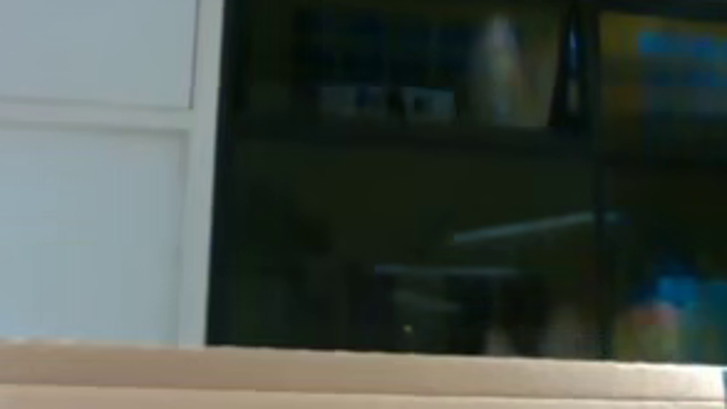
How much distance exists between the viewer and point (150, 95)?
270.9 centimetres

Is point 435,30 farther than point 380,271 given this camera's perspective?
Yes

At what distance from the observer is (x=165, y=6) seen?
9.189ft

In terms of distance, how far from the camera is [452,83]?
2838mm

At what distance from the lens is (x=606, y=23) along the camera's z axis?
9.719ft

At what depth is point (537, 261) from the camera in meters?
2.712

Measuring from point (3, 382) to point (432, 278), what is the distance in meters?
2.101

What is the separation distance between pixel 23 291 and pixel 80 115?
0.589 meters

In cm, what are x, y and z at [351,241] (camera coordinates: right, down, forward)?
(-3.5, 12.3, 265.6)

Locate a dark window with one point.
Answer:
(564, 164)

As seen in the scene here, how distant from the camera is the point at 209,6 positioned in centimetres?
281.7

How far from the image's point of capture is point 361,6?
2871 mm

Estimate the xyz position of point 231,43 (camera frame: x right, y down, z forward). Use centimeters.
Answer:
(-44.4, -55.2, 279.1)

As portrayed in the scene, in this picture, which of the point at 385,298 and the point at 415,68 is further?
the point at 415,68

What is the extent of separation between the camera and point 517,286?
268.2cm

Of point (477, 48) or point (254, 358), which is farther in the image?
point (477, 48)

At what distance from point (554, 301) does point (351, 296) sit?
0.688 metres

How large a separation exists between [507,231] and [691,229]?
67.9 centimetres
